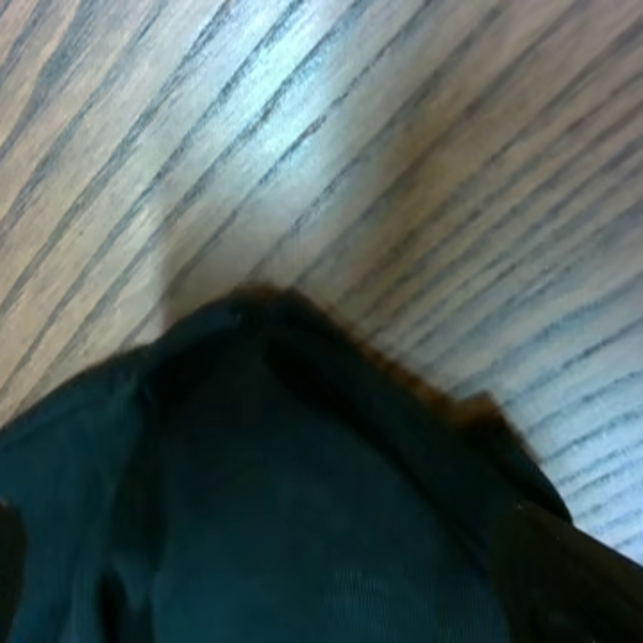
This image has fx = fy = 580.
Query: Determine how far the end effector tips are from the black fabric at (256, 502). A rough figure will do. Spell it out.
Result: Five centimetres
